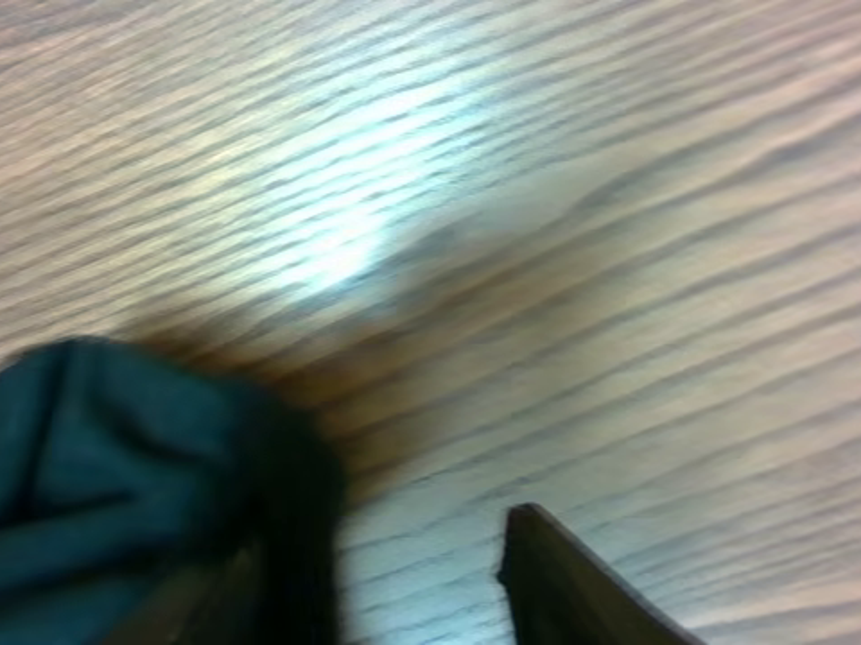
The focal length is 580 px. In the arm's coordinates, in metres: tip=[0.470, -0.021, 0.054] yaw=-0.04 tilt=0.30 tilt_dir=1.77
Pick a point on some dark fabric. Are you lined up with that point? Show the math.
Dark fabric: pixel (20, 504)
Where the gripper would land: (408, 419)
Error right in the image ~ -0.093 m
Error up in the image ~ -0.017 m
Image right, in the arm's axes = (cos(yaw), sin(yaw)) = (cos(-0.04), sin(-0.04)) = (0.999, -0.040)
Image up, in the arm's axes = (-sin(yaw), cos(yaw)) = (0.040, 0.999)
Move = error right * image right + error up * image up = -0.093 * (0.999, -0.040) + (-0.017) * (0.040, 0.999) = (-0.094, -0.013) m
Goal = tip + move = (0.470, -0.021) + (-0.094, -0.013) = (0.376, -0.034) m
Distance to move = sqrt((-0.094)**2 + (-0.013)**2) = 0.095 m
Lined up (within 0.02 m)? 0.095 >= 0.02, so no
